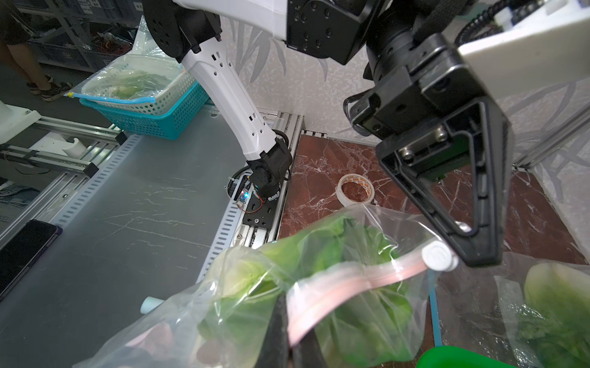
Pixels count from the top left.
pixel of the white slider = (438,254)
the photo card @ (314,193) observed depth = Not visible.
